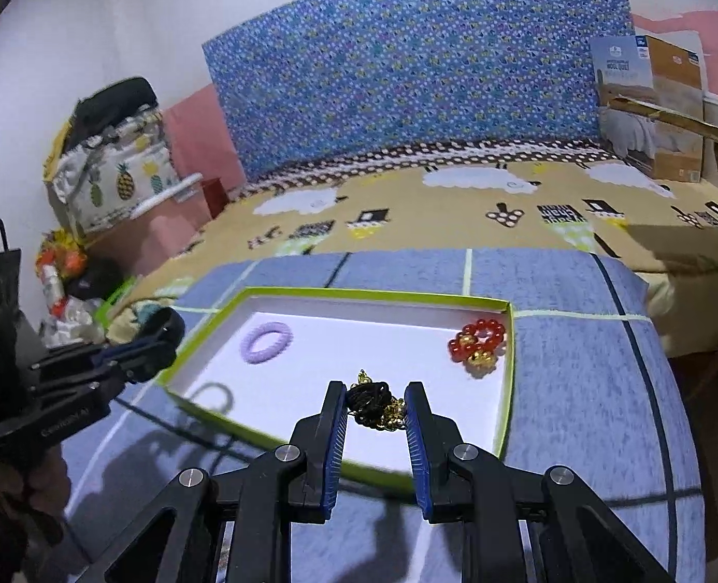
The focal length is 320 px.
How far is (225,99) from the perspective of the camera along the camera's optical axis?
125.4 centimetres

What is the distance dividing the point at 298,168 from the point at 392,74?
1.941ft

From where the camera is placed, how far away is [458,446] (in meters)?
0.07

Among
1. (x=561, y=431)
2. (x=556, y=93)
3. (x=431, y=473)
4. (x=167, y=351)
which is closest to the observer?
(x=431, y=473)

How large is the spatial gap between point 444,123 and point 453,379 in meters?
1.24

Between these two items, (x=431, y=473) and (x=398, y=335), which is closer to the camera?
(x=431, y=473)

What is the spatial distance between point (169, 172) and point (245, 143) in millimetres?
482

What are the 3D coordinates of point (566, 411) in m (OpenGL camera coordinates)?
(0.138, -0.078, -0.168)

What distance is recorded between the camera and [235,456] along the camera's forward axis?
0.20m

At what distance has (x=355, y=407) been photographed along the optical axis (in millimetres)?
112

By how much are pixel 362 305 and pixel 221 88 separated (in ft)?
5.02

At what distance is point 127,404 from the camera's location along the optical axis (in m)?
0.27

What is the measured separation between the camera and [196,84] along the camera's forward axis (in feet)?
3.96

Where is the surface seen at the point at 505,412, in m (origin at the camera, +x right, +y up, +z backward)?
(0.082, -0.067, -0.156)

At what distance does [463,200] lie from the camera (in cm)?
70.9

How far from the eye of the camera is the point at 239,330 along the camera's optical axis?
33.8cm

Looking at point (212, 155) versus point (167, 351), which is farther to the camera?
point (212, 155)

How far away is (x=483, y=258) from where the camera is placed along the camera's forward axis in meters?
0.34

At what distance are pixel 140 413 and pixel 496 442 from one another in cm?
32.4

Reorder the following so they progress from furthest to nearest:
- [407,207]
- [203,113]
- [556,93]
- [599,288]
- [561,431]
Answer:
[203,113] → [556,93] → [407,207] → [599,288] → [561,431]

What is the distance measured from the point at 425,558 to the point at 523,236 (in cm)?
51.8

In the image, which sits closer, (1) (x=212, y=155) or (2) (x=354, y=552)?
(2) (x=354, y=552)

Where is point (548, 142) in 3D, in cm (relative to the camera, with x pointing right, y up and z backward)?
(76.9, 63.3, -104.6)
